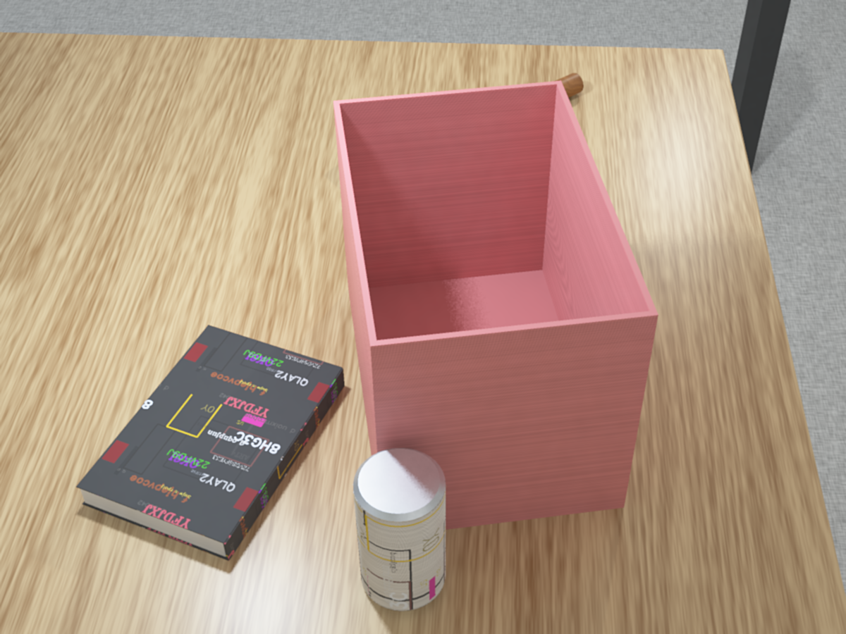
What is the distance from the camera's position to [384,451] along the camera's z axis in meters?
0.84

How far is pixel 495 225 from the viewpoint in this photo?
1.11m

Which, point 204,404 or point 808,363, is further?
point 808,363

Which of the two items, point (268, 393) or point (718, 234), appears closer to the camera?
point (268, 393)

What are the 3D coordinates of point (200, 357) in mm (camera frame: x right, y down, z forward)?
(-202, 37, 1047)

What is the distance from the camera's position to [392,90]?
1402 millimetres

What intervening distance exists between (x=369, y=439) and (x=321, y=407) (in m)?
0.05

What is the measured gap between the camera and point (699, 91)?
4.568 feet

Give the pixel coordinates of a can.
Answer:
(401, 527)

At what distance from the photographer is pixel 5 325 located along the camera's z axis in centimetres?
111.5

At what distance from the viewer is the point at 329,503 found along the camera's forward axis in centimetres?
95.7

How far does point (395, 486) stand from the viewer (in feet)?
2.68

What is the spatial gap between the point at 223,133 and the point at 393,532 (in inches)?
26.76

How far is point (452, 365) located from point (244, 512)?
23.6 centimetres

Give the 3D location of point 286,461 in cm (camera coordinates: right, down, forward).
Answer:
(-11.5, 12.2, 97.2)

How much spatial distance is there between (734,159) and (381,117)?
1.574ft

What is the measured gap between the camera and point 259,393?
101.4cm

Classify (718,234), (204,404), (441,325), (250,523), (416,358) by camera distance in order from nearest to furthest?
(416,358) < (250,523) < (204,404) < (441,325) < (718,234)
